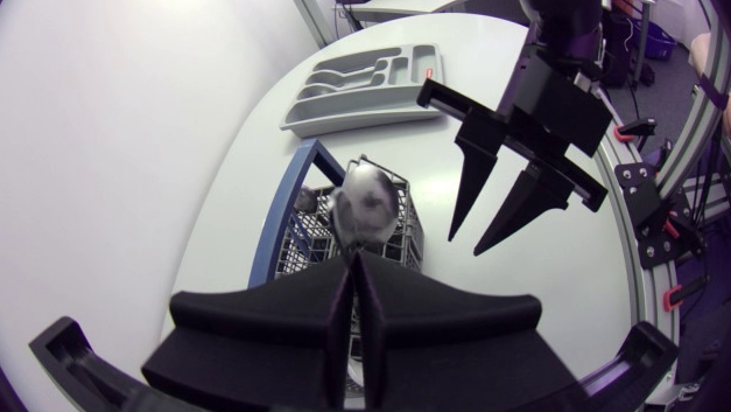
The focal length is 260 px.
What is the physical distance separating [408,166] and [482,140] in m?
0.290

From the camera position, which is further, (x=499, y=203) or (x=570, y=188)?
(x=499, y=203)

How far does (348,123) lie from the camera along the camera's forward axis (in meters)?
0.517

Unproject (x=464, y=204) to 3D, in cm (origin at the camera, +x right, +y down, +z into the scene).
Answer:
(6.9, 0.0, 17.6)

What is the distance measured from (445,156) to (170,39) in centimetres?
78.3

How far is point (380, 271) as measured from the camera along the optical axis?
0.079 metres

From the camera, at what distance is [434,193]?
0.400 meters

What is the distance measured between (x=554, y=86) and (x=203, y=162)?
77.8 cm

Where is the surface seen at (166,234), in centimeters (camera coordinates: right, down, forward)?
(-48.9, 8.0, 51.5)

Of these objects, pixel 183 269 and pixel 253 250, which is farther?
pixel 183 269

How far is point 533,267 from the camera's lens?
28.8cm

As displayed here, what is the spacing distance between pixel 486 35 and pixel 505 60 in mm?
152

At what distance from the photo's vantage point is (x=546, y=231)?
0.302 meters

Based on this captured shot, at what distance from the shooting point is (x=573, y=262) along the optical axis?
0.266 meters

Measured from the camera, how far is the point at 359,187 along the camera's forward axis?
18.4cm

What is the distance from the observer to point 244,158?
650mm

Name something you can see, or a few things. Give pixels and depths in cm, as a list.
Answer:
- spoon (366, 204): 18.4 cm

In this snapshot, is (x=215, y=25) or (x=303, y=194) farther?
(x=215, y=25)
